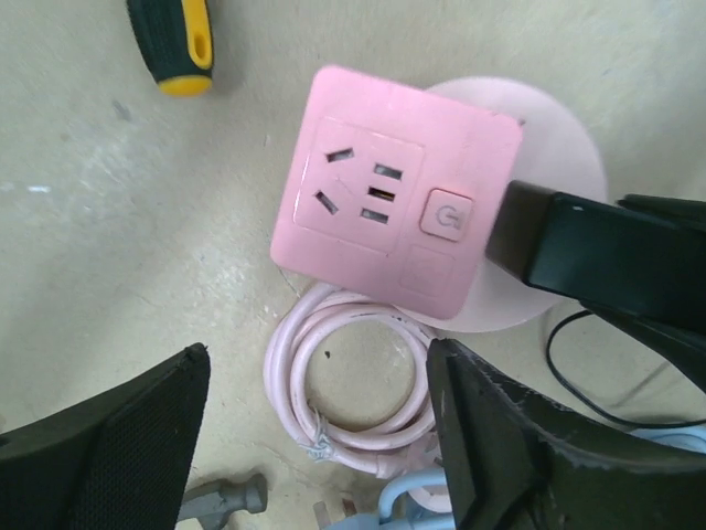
How far ahead of the fingertips, in the direction they point, is the screwdriver?
roughly 4.0 inches
how far in front of the tool tip is the pink plug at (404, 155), along the approach
roughly 1.1 inches
In this wrist-cam shot, is the screwdriver on the left or the right side of the fingers?
left
